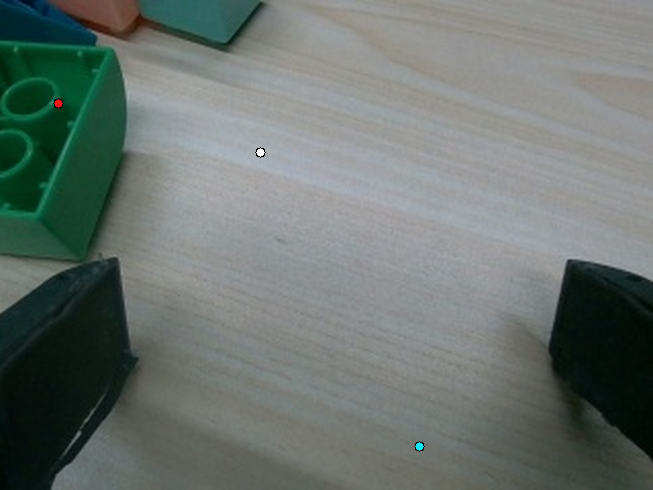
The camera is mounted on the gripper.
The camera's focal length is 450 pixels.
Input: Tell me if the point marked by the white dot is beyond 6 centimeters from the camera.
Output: yes
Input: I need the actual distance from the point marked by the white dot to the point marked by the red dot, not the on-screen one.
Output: 5.0 centimeters
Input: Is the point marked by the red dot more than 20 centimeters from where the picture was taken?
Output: no
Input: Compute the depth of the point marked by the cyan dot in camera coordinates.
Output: About 9.0 centimeters from the camera.
